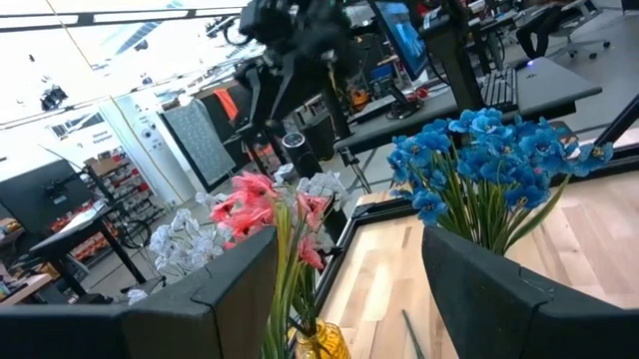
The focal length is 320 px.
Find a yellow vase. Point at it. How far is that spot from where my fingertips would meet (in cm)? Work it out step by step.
Where the fingertips would meet: at (352, 238), depth: about 11.0 cm
Yellow vase: at (333, 343), depth: about 45.6 cm
Ahead = object depth - fingertip depth = 45.6 - 11.0 = 34.6 cm
Right of the fingertips: about 0.6 cm
Down from the fingertips: about 21.0 cm
Distance = sqrt(ahead^2 + right^2 + down^2) = sqrt(34.6^2 + 0.6^2 + 21.0^2) = 40.5 cm
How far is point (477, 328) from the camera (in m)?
0.075
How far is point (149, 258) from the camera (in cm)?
347.5
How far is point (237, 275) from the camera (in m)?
0.070
